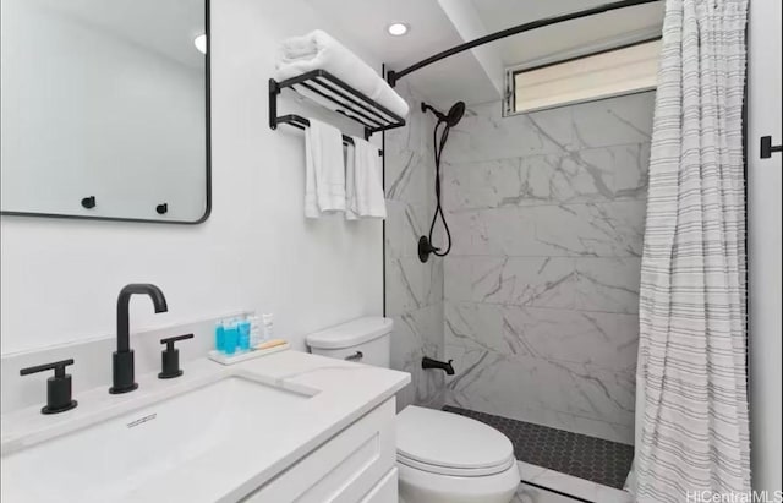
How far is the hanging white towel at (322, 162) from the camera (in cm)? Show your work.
Edge pixels: (320, 121), (319, 217)
Physical size ≈ 35.5 cm
Size in the image = √((320 - 319)² + (217 - 121)²) = 96 px
Focal length ≈ 370 px
Depth = focal length × physical size / size in the image = 370 × 35.5 / 96 = 136.8 cm
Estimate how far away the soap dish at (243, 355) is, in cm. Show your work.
Edge pixels: (207, 356), (288, 348)
Physical size ≈ 23.0 cm
Size in the image = √((288 - 207)² + (356 - 348)²) = 81 px
Depth = focal length × physical size / size in the image = 370 × 23.0 / 81 = 105.1 cm
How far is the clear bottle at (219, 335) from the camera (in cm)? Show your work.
Edge pixels: (219, 321), (219, 351)
Physical size ≈ 8.7 cm
Size in the image = 351 - 321 = 30 px
Depth = focal length × physical size / size in the image = 370 × 8.7 / 30 = 107.3 cm
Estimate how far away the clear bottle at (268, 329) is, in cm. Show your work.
Edge pixels: (266, 313), (268, 341)
Physical size ≈ 9.0 cm
Size in the image = √((268 - 266)² + (341 - 313)²) = 28 px
Depth = focal length × physical size / size in the image = 370 × 9.0 / 28 = 118.9 cm
